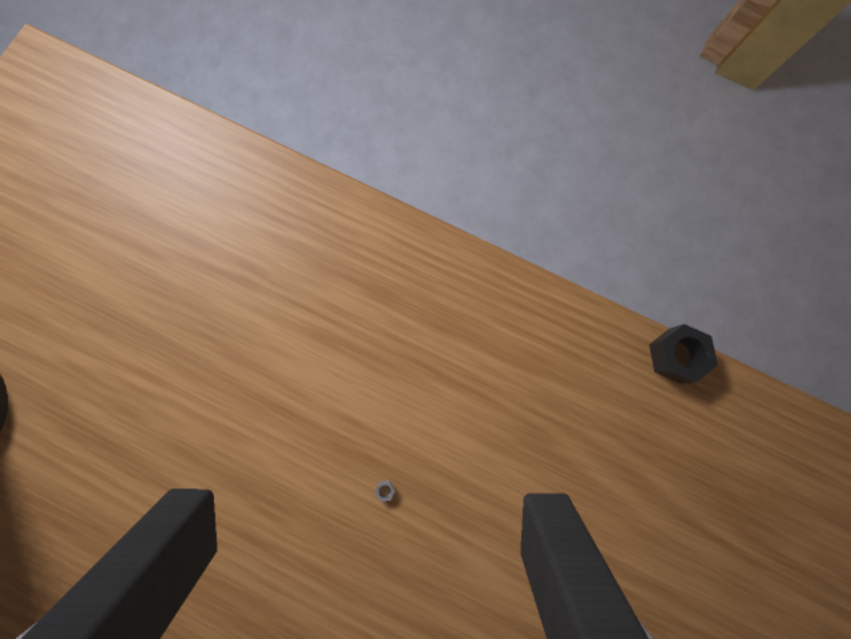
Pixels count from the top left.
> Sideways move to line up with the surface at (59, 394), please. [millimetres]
258 millimetres to the left, approximately.
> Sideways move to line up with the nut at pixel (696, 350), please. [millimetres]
222 millimetres to the right, approximately.
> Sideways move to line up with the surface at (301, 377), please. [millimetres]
81 millimetres to the left, approximately.
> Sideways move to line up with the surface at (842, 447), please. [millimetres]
336 millimetres to the right, approximately.
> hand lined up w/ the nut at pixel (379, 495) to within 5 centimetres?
nope
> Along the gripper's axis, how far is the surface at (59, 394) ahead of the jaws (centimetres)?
Close to 24.4 centimetres.
